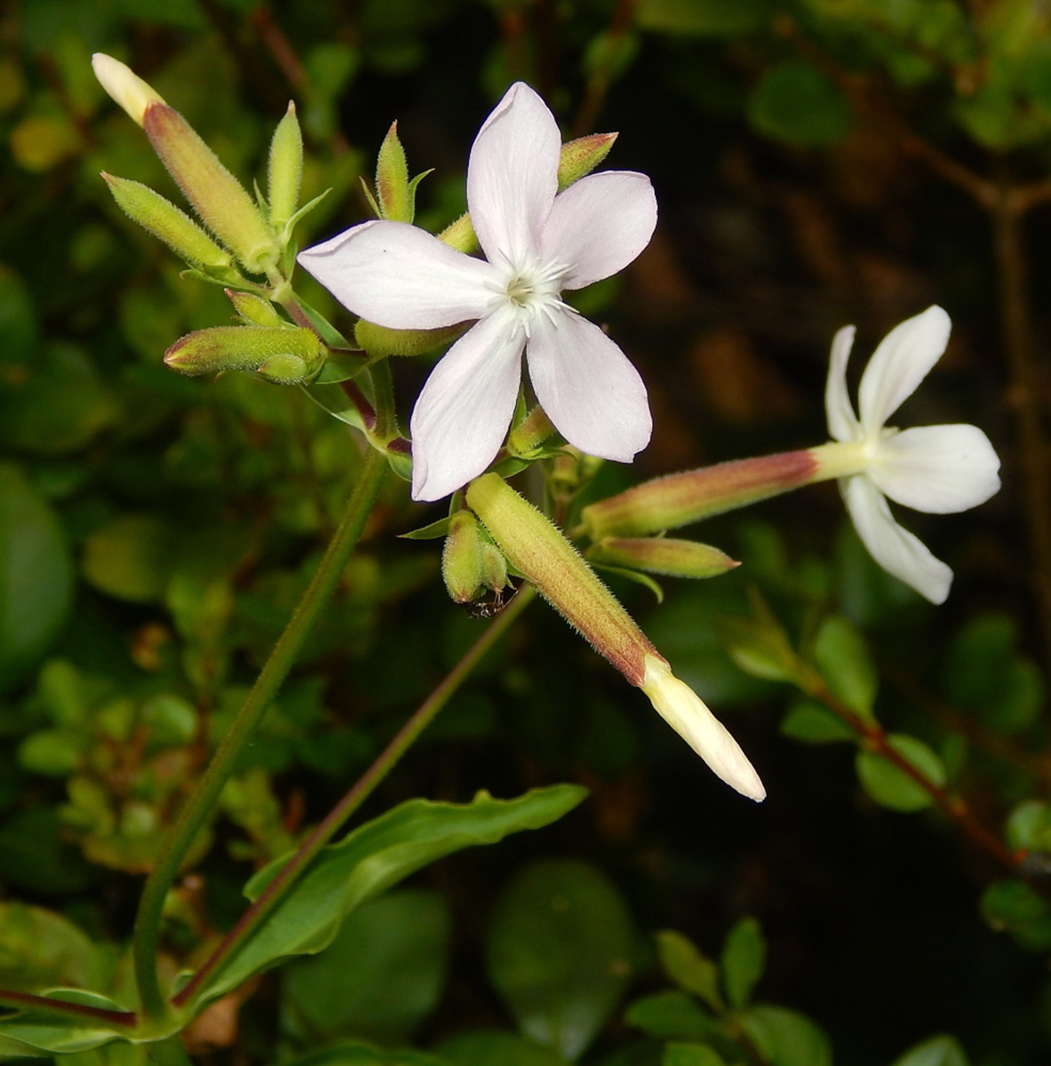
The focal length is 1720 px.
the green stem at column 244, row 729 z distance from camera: 5 inches
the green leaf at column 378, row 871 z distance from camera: 5 inches
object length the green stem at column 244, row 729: 2 inches
